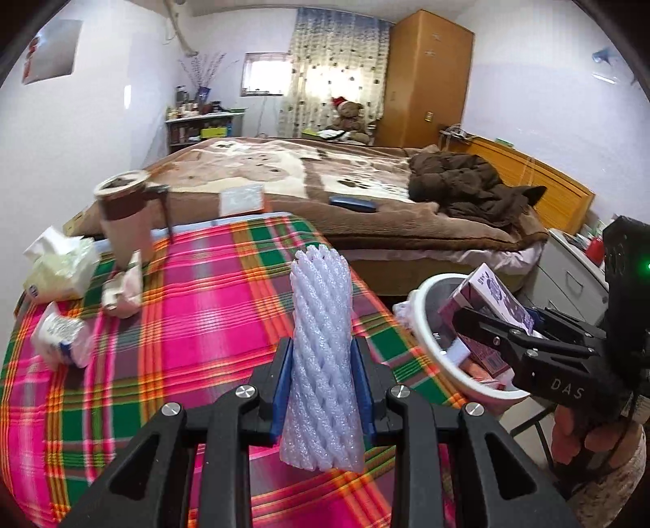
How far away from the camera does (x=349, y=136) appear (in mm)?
2107

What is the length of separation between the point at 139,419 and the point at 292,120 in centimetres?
263.0

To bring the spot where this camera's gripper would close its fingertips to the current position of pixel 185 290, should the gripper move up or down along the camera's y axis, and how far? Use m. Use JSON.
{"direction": "up", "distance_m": 0.024}

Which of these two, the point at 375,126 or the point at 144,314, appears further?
the point at 375,126

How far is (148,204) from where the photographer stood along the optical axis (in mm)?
278

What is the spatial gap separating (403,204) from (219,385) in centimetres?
81.5

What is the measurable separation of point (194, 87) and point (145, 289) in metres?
2.66

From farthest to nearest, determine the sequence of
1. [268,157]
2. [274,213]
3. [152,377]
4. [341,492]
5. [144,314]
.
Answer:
[268,157]
[274,213]
[144,314]
[152,377]
[341,492]

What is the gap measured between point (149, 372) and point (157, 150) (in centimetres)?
230.6

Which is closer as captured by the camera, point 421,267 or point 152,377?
point 152,377

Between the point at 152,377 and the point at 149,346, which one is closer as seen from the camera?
the point at 152,377

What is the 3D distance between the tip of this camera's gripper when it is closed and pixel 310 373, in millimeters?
36

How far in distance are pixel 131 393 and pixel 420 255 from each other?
0.70 metres

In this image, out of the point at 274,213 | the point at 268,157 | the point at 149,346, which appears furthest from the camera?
the point at 268,157

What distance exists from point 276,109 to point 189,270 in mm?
2488

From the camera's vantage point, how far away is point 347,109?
2.05m

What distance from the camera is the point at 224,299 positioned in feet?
0.93

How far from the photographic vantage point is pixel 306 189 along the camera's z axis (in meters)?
0.78

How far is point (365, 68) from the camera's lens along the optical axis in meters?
1.80

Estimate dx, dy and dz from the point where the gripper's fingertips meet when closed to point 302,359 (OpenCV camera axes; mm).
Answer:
(-7, -3, -31)

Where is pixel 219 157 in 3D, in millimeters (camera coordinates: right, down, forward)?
(-492, -596, 1029)

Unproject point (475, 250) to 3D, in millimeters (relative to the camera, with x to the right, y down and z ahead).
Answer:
(490, -100, 688)

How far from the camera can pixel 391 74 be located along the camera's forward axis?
1.73m

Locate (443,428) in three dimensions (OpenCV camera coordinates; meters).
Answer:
(0.038, 0.046, 0.062)

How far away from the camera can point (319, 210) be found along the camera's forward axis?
0.63 metres

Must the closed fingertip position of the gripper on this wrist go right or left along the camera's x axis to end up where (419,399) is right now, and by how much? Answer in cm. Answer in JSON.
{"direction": "right", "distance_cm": 3.2}

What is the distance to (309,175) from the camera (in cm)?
94.2
